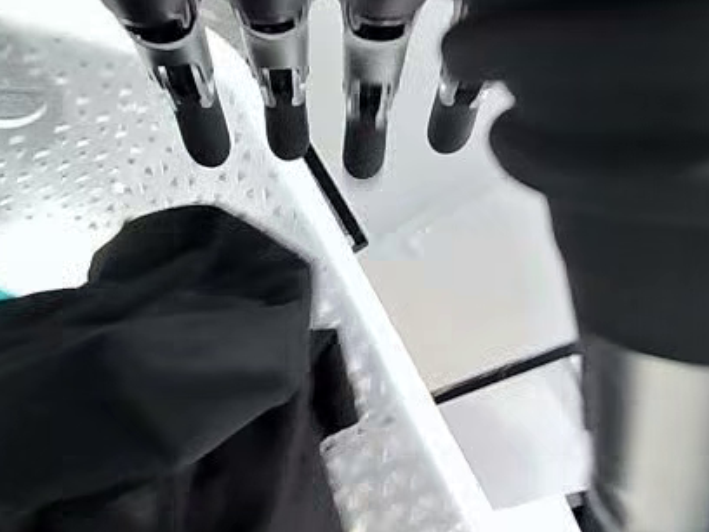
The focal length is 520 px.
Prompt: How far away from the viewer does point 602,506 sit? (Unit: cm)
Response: 11.2 cm

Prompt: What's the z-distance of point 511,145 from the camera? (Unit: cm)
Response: 6.8 cm

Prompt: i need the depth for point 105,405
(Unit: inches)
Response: 5.4 in

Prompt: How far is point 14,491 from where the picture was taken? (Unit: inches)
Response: 4.6 in

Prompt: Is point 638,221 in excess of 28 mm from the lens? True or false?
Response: true

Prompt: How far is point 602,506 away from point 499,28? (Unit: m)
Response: 0.098 m

